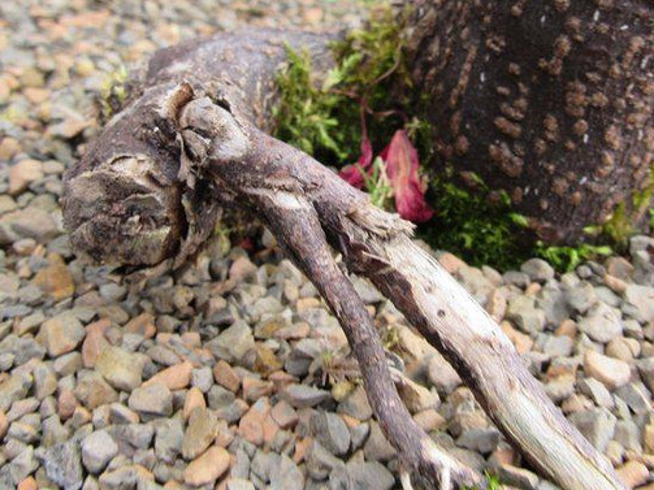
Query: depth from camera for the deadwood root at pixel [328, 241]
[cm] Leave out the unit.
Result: 12
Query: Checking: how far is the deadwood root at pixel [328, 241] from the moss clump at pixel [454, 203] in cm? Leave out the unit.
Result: 3
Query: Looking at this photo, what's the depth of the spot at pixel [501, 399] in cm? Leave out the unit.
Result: 11
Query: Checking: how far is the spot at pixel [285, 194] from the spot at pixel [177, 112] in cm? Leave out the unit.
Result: 2
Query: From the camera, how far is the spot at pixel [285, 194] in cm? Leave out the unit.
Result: 12
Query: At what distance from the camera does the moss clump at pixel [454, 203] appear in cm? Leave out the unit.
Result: 14
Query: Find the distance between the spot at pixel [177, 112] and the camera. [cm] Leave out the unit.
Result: 12
